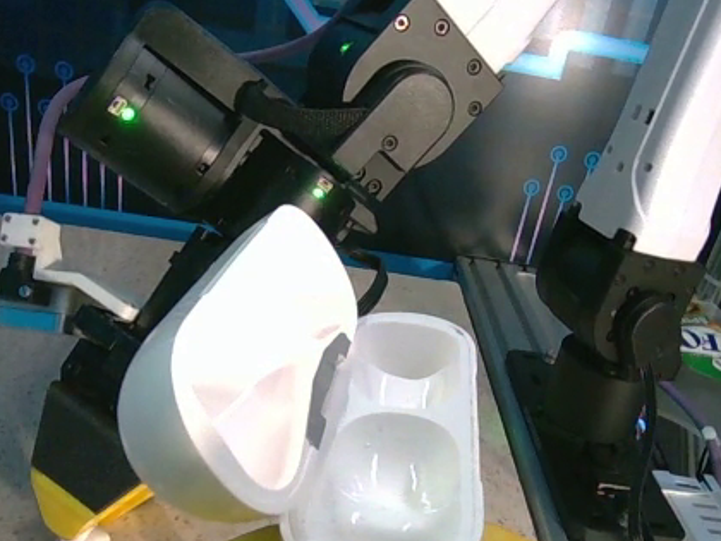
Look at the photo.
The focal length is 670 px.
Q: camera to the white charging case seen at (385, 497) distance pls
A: 7.0 centimetres.
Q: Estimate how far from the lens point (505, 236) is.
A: 73.4 centimetres.
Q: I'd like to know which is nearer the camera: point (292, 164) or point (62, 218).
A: Point (292, 164).
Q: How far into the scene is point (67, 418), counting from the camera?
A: 27.3 centimetres.
